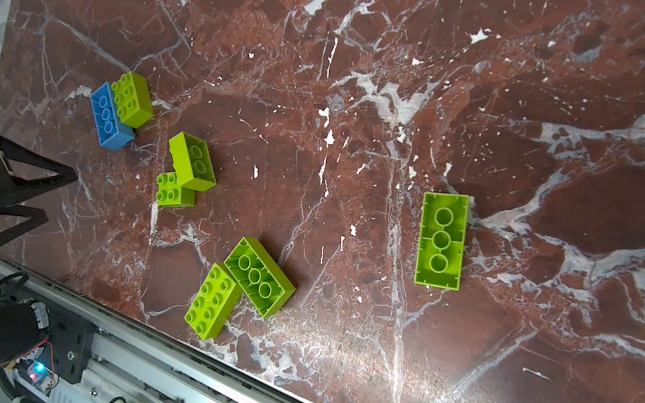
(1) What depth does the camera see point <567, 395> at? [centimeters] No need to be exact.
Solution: Around 21 centimeters.
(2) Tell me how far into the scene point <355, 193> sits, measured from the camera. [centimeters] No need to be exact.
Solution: Around 30 centimeters.
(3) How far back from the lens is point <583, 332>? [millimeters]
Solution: Around 211 millimeters.
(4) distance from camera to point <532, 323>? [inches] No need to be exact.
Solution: Around 9 inches.
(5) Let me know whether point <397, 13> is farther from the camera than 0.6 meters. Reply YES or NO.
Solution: NO.
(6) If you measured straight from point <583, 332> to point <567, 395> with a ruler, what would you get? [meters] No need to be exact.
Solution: Around 0.04 meters.
